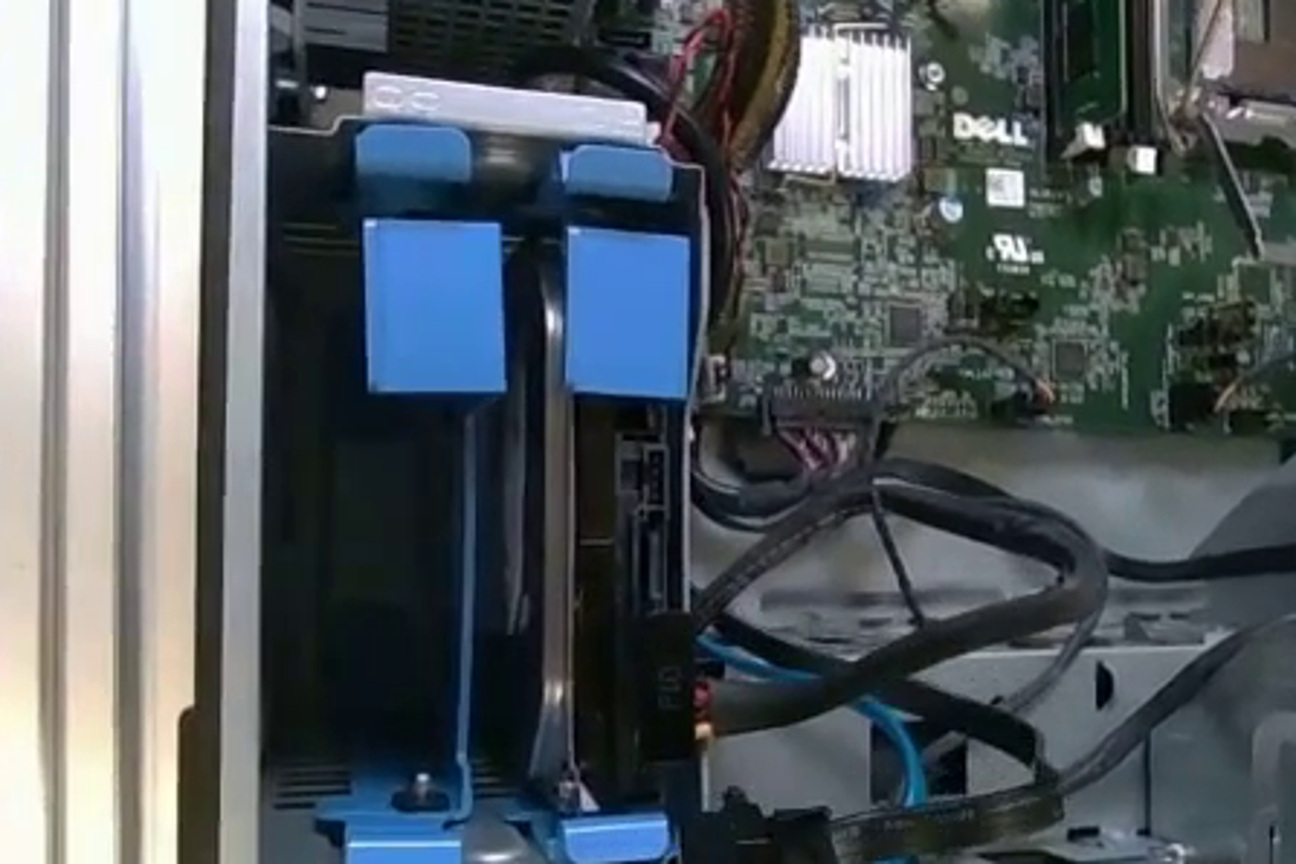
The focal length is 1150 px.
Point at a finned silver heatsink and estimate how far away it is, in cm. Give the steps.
Pixel: (845, 126)
Opposite edges: (838, 175), (853, 28)
Size in pixels = √((853 − 838)² + (175 − 28)²) = 148 px
Real size ≈ 4.5 cm
Depth = focal length × real size / size in pixels = 1150 × 4.5 / 148 = 35.0 cm
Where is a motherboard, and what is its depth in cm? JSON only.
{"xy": [1051, 198], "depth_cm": 36.2}
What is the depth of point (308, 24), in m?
0.184
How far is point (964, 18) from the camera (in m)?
0.355
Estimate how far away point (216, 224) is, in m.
0.156
